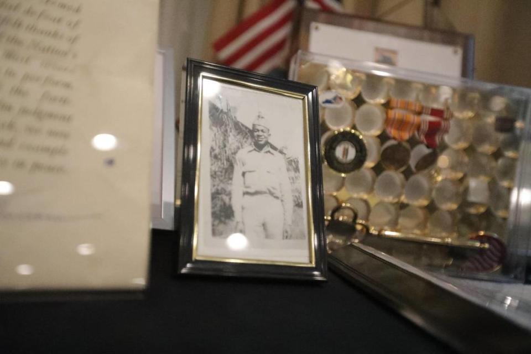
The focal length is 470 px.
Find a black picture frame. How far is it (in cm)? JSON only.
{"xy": [193, 182], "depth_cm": 38.8}
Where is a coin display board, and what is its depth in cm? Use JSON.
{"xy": [416, 151], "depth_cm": 58.0}
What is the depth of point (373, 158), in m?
0.568
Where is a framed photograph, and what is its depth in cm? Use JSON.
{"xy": [250, 177], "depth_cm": 41.0}
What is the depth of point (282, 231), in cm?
40.3
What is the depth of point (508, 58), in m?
0.743
